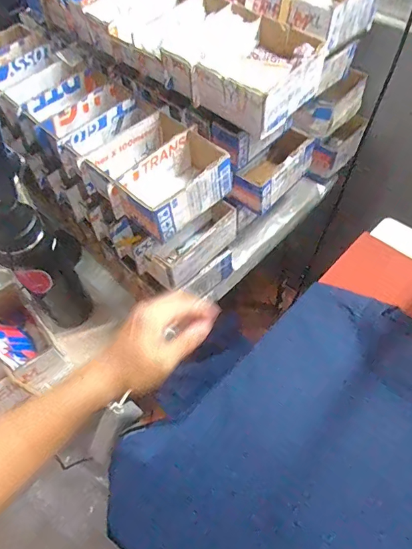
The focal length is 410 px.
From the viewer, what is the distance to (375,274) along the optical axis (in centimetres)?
62.0

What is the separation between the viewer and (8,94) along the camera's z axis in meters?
0.79

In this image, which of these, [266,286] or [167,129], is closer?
[167,129]

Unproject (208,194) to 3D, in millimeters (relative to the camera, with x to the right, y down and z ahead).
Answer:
(4, -121, 629)

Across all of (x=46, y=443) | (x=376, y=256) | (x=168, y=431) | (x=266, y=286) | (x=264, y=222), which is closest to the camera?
(x=46, y=443)

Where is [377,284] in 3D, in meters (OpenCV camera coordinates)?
(0.253, 0.014, 0.610)

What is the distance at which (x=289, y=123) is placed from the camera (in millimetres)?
731

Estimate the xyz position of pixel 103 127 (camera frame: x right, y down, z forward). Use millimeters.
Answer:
(-172, -249, 700)

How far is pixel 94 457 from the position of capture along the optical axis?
2.510 ft

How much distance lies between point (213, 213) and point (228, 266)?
9.7 cm

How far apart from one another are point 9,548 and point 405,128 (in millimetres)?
1083

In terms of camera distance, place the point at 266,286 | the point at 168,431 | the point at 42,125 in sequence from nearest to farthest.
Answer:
the point at 168,431 → the point at 42,125 → the point at 266,286

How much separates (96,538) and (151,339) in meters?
0.56

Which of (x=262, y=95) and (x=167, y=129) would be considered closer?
(x=262, y=95)

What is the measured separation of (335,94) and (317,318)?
52.9 cm

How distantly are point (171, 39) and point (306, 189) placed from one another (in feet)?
1.26

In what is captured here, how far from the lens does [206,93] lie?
639mm

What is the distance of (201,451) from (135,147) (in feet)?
1.57

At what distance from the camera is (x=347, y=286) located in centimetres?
60.4

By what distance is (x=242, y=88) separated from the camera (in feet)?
1.90

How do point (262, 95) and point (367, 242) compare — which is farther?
point (367, 242)

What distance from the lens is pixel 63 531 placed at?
0.74 meters

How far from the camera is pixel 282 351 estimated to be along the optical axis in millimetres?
529
